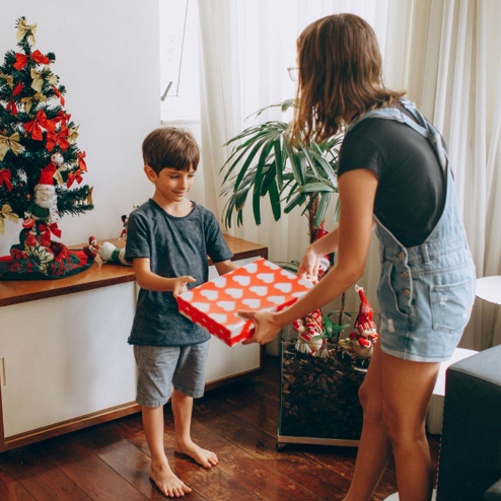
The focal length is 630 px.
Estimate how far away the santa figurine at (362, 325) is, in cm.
204.1
